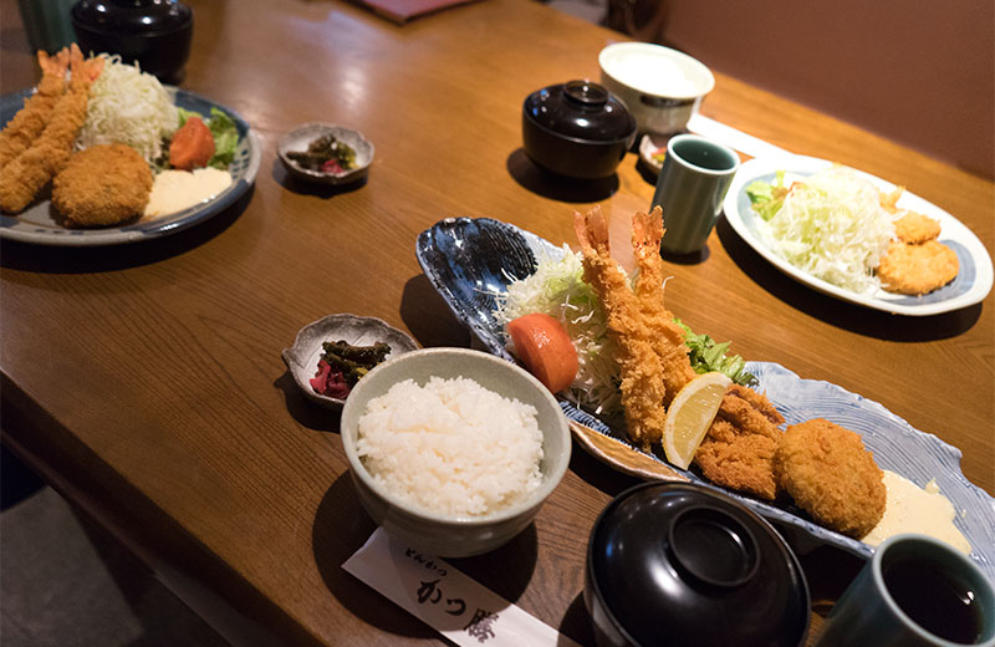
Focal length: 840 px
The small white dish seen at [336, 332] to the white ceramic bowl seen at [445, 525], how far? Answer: ~19.1 cm
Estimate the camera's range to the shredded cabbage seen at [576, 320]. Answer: ~52.3 cm
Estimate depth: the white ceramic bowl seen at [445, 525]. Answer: ~38.0 cm
